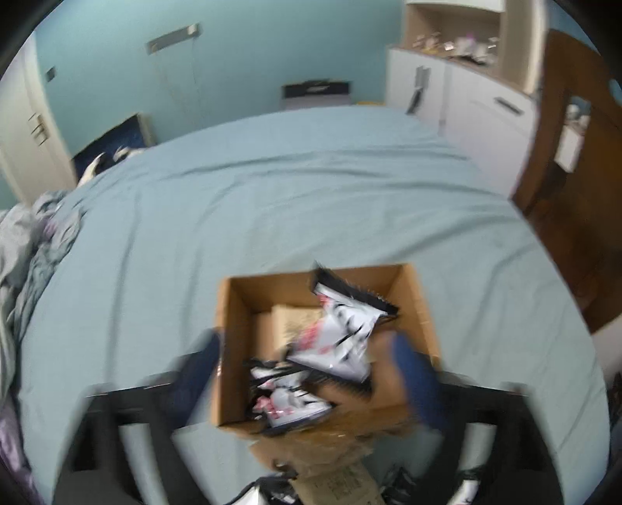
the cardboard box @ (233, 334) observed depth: 20.1 cm
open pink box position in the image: not in the image
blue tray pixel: blue tray not visible
